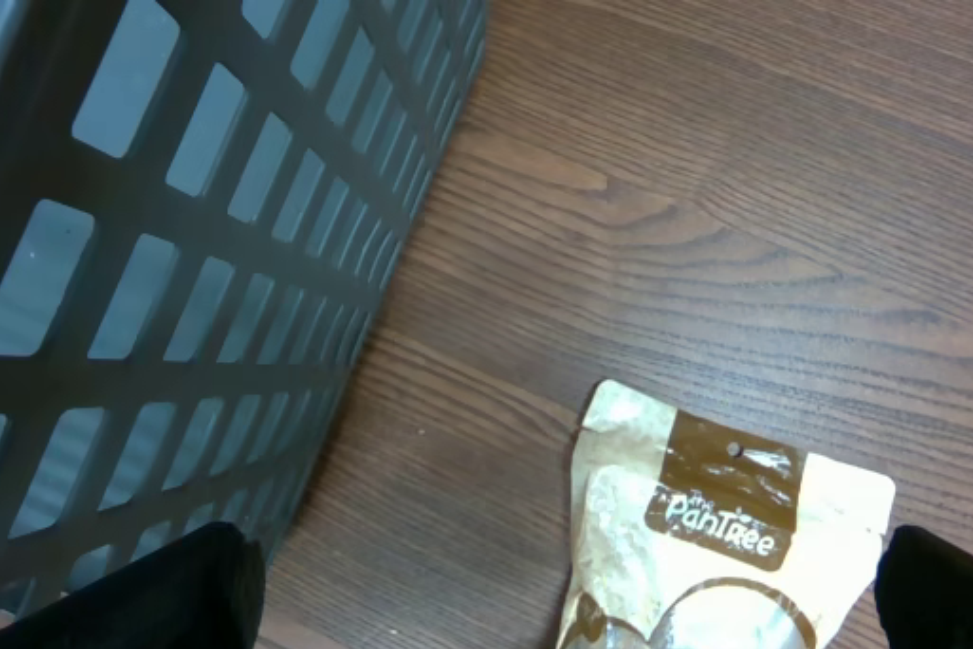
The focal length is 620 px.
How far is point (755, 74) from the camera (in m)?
0.338
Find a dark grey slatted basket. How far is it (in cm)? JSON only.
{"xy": [194, 143], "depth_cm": 12.3}
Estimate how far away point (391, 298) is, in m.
0.336
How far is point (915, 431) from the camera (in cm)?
31.9
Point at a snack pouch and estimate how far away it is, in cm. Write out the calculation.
Pixel: (729, 524)
Edges: (571, 529), (845, 613)
Span in the image = √((845 - 571)² + (613 - 529)²) = 287 px
True span ≈ 14.2 cm
Distance = focal length × true span / span in the image = 620 × 14.2 / 287 = 30.7 cm
